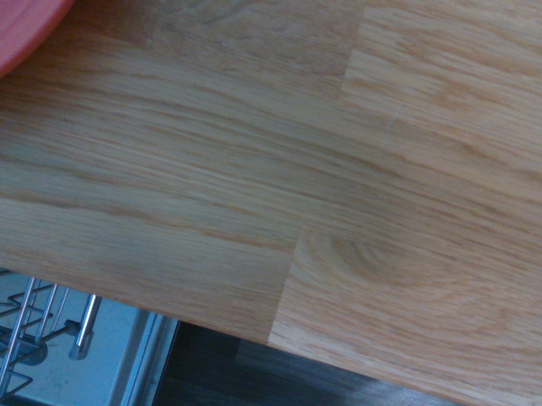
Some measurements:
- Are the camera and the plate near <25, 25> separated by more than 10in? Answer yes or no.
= No.
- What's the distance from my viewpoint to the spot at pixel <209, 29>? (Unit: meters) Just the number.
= 0.214
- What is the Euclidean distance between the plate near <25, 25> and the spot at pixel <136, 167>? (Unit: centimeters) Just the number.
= 6.6
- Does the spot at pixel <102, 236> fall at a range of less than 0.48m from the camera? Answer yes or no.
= Yes.
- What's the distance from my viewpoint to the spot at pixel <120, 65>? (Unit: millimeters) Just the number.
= 213
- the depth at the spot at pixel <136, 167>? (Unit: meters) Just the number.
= 0.213
